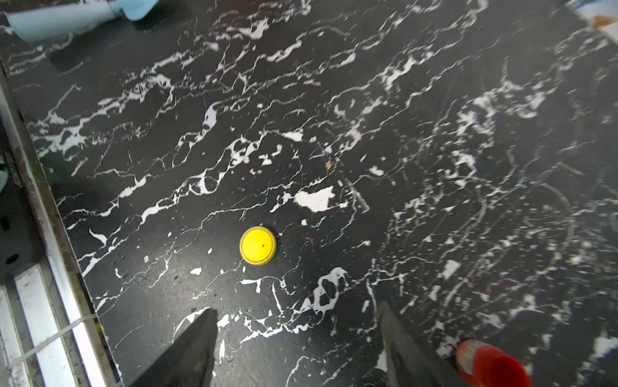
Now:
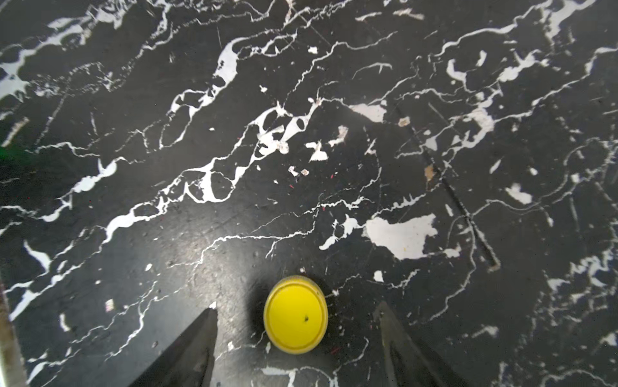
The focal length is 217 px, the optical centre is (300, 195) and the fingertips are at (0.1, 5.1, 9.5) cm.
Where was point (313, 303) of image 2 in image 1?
[266, 237]
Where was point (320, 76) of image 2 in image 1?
[265, 119]
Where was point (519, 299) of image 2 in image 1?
[379, 225]
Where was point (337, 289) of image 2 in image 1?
[281, 232]
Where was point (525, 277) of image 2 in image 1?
[382, 213]
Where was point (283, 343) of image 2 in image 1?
[251, 260]
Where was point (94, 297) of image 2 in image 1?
[136, 256]
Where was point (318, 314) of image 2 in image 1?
[269, 242]
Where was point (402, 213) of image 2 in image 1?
[314, 187]
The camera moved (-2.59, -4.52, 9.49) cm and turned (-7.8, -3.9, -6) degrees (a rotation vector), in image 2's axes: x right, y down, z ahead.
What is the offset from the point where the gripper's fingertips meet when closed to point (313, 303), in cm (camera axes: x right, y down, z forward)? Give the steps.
Match in image 1: (266, 237)
Lens distortion: small
Corrected for the turn = (266, 237) rotated by (7.8, 3.9, 6) degrees = (279, 204)
Parallax in y = 204 - 303 = -99 px
Pixels from centre = 204 - 195 = 9 px
Depth = (focal length * move down - pixels from centre * move ahead) / parallax = (217 * (-4.52) - 9 * 9.49) / (-99) = (-980.84 - 85.41) / (-99) = -1066.25 / (-99) = 10.8 cm
Right of the camera: about 0.7 cm
Down from the camera: about 5.0 cm
From the fingertips = (right, down, depth) - fingertips = (0.7, 5.0, 10.8) - (0.1, 5.1, 9.5) = (0.6, -0.1, 1.3) cm
Would the fingertips close on that exact spot? maybe
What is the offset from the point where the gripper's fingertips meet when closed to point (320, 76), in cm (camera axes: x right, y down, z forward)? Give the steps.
Match in image 1: (265, 119)
Lens distortion: small
Corrected for the turn = (265, 119) rotated by (7.8, 3.9, 6) degrees = (288, 82)
Parallax in x = 288 - 320 = -32 px
Pixels from centre = 288 - 300 = -12 px
Depth = (focal length * move right - pixels from centre * move ahead) / parallax = (217 * (-2.59) - (-12) * 9.49) / (-32) = (-562.03 - (-113.88)) / (-32) = -448.15 / (-32) = 14.0 cm
Right of the camera: about 1.3 cm
Down from the camera: about -7.2 cm
From the fingertips = (right, down, depth) - fingertips = (1.3, -7.2, 14.0) - (0.1, 5.1, 9.5) = (1.2, -12.3, 4.5) cm
Would the fingertips close on that exact spot? no
